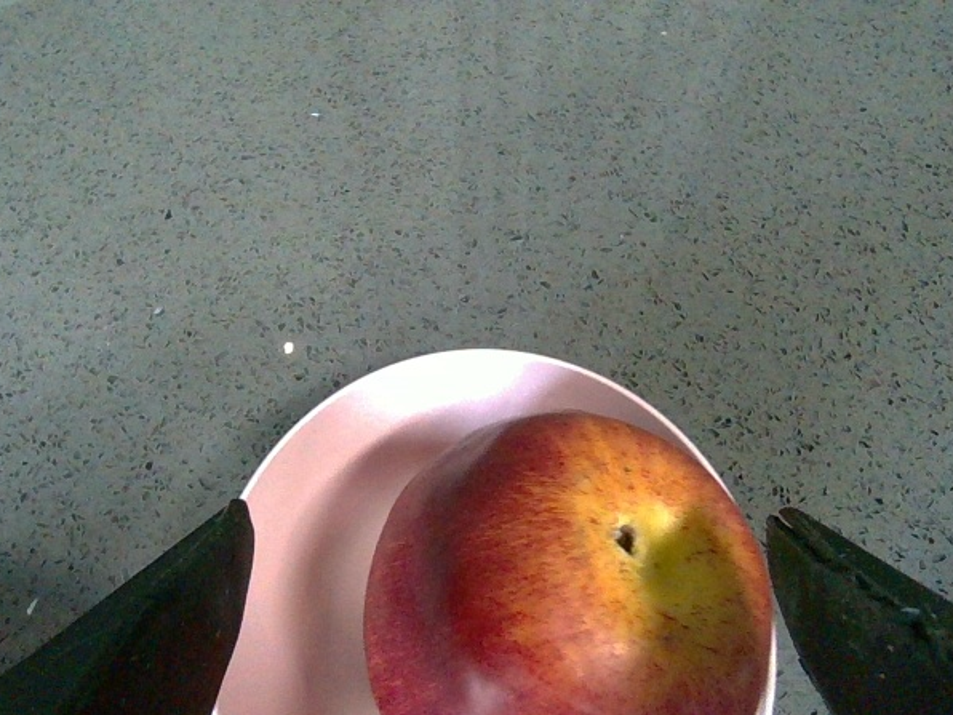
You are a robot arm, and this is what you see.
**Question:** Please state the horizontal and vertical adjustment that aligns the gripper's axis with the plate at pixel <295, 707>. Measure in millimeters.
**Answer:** 43 to the left, 65 down

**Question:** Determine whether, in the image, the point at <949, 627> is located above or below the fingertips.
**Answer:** Below.

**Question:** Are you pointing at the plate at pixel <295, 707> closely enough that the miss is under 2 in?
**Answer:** No.

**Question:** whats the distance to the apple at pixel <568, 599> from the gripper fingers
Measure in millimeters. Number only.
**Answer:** 15

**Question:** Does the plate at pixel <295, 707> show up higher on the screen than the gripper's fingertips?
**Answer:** No.

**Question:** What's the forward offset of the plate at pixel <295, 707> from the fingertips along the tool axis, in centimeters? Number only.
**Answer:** 1.2

